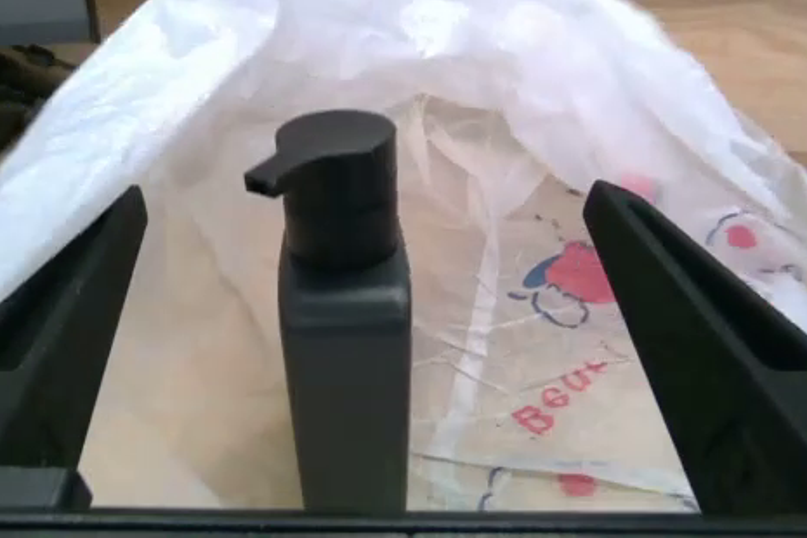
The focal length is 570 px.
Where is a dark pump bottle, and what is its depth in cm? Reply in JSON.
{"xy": [327, 170], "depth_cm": 12.6}
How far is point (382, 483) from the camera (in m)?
0.17
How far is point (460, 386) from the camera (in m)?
0.25
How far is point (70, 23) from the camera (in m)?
0.40
